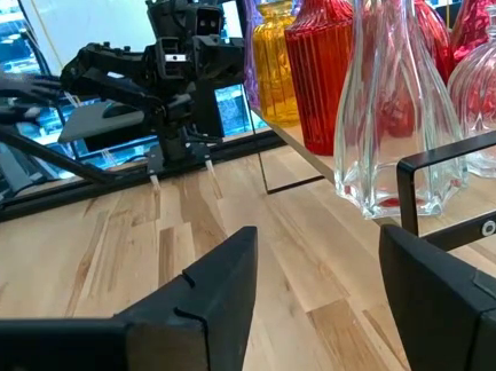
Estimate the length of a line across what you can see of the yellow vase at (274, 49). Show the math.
Physical size ≈ 11.3 cm
Endpoints: (272, 2), (278, 125)
Size in pixels = √((278 − 272)² + (125 − 2)²) = 123 px
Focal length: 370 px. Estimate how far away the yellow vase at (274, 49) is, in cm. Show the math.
Distance = focal length × physical size / size in pixels = 370 × 11.3 / 123 = 34.0 cm
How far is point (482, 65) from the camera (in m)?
0.183
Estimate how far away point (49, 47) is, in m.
2.969
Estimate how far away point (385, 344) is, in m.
0.286
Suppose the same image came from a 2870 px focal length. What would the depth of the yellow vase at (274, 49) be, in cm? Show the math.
Distance = focal length × physical size / size in pixels = 2870 × 11.3 / 123 = 263.7 cm
